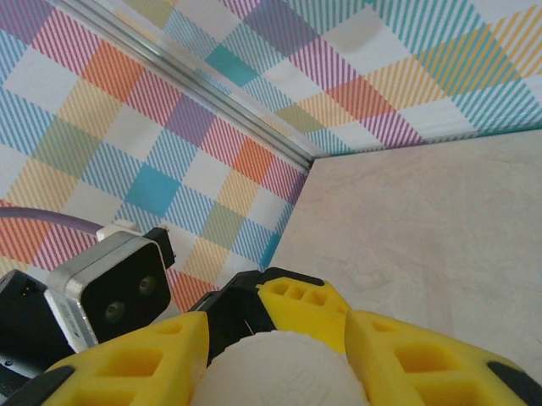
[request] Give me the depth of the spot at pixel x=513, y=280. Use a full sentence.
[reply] Relative to the camera, the spot at pixel x=513, y=280 sits at a depth of 0.363 m.
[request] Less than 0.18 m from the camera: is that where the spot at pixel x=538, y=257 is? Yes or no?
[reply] No
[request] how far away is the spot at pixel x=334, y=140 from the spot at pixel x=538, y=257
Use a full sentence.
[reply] Going straight from the spot at pixel x=538, y=257 to the spot at pixel x=334, y=140 covers 0.439 m.
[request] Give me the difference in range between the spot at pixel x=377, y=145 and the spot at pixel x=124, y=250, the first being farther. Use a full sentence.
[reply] The depth of the spot at pixel x=377, y=145 exceeds that of the spot at pixel x=124, y=250 by 0.510 m.
